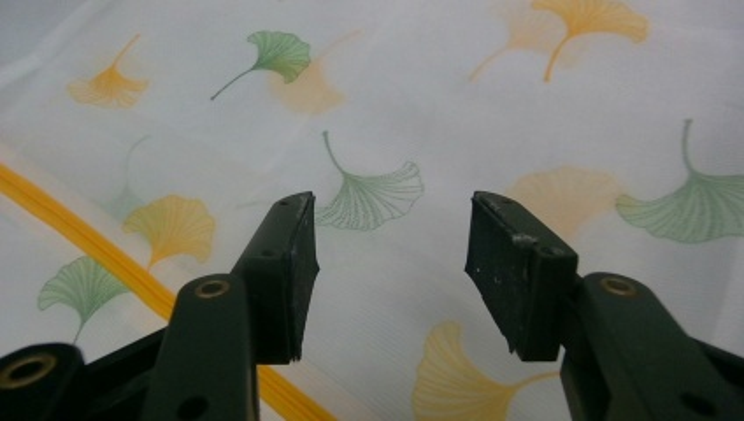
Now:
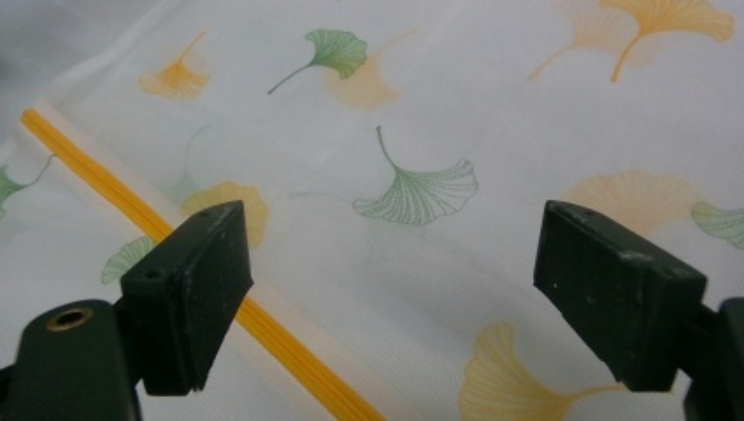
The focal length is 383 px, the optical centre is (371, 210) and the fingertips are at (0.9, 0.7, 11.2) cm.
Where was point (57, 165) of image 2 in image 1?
out of view
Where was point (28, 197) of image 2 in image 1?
out of view
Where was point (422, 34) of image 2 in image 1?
[365, 35]
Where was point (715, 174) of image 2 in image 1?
[635, 167]
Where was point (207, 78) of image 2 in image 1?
[145, 84]
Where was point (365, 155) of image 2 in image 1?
[313, 161]
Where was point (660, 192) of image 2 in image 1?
[589, 186]
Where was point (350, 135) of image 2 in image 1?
[296, 141]
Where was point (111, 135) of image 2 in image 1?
[40, 149]
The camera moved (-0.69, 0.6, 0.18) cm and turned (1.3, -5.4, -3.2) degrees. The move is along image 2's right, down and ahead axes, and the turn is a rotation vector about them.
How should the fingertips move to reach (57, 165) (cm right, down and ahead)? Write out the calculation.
Same point in image 1: out of view, so can't triangulate
Depth by eye ~ 23.7 cm
Right of the camera ~ -19.7 cm
Down from the camera ~ -2.8 cm
Offset = (right, down, depth) - fingertips = (-19.7, -2.8, 23.7) - (0.9, 0.7, 11.2) = (-20.6, -3.5, 12.5) cm
Would closing now pinch that exact spot? no
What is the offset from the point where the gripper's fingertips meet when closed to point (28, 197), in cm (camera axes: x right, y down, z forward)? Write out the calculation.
Same point in image 1: out of view, so can't triangulate
Depth by eye ~ 22.9 cm
Right of the camera ~ -20.7 cm
Down from the camera ~ -0.8 cm
Offset = (right, down, depth) - fingertips = (-20.7, -0.8, 22.9) - (0.9, 0.7, 11.2) = (-21.6, -1.5, 11.7) cm
Would closing now pinch that exact spot? no
